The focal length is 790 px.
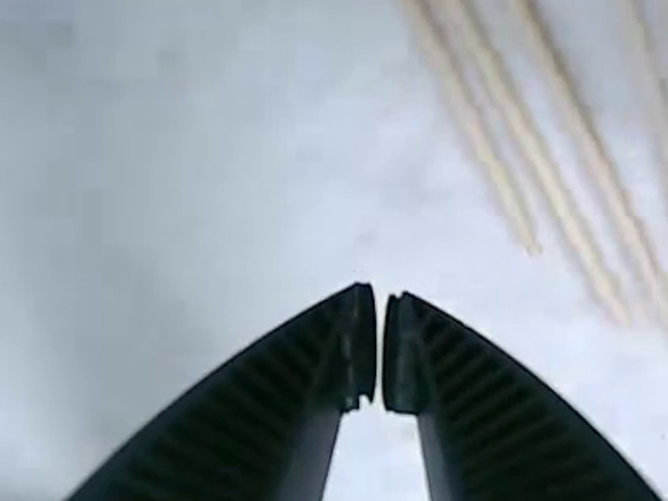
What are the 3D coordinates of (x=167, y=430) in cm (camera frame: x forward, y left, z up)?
(10.2, 2.1, -2.2)

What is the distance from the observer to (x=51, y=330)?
0.800 feet

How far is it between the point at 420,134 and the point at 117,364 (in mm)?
116

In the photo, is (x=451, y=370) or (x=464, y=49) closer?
(x=451, y=370)

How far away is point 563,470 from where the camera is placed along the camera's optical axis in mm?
92

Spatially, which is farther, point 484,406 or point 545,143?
point 545,143

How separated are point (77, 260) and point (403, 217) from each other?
0.094 metres

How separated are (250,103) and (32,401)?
118 millimetres

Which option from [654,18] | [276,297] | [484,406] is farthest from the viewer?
[276,297]

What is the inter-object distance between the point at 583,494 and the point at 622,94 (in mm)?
147

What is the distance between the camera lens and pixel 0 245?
23.2cm

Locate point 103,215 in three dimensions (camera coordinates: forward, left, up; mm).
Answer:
(228, 64, 10)

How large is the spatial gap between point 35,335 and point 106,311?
0.076 ft

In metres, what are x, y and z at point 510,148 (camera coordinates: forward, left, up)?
(0.215, -0.049, 0.028)

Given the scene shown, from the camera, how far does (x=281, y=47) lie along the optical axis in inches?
8.10

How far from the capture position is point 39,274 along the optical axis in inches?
9.29

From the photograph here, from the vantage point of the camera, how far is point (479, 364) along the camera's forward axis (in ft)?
0.376

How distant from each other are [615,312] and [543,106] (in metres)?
0.069

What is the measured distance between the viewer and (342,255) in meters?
0.230

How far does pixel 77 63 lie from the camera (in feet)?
0.687

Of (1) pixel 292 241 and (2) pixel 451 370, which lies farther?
(1) pixel 292 241

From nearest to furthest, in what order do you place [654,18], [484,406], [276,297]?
[484,406] → [654,18] → [276,297]

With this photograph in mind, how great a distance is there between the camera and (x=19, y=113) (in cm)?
21.6
